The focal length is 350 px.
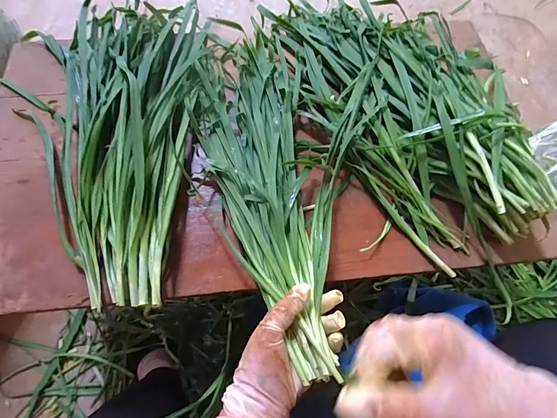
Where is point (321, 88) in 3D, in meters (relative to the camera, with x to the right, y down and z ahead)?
(0.063, -0.176, 0.514)

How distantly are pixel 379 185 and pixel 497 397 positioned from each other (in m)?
0.307

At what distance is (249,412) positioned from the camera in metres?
0.304

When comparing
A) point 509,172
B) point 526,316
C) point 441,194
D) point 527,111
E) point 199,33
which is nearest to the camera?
point 509,172

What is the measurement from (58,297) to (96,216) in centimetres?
10.5

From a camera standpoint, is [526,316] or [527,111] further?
[527,111]

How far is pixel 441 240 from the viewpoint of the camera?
466mm

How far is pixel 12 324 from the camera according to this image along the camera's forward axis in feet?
2.389

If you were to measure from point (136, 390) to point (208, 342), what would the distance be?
134 mm

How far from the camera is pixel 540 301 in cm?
68.7

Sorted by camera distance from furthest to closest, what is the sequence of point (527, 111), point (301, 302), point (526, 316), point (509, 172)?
1. point (527, 111)
2. point (526, 316)
3. point (509, 172)
4. point (301, 302)

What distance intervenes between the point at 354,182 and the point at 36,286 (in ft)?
1.386

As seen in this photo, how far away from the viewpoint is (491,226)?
45.1 centimetres

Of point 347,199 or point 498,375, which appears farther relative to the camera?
point 347,199

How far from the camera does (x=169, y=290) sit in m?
0.426

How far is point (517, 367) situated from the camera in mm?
222

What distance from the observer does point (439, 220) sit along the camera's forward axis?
459 mm

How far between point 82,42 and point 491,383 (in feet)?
2.042

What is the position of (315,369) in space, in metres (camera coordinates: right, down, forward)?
(0.035, 0.154, 0.339)

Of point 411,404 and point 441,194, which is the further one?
point 441,194

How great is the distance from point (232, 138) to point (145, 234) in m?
0.173

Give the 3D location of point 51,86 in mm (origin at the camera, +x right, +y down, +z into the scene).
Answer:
(-339, -183, 526)

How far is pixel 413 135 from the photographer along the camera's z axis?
477 millimetres
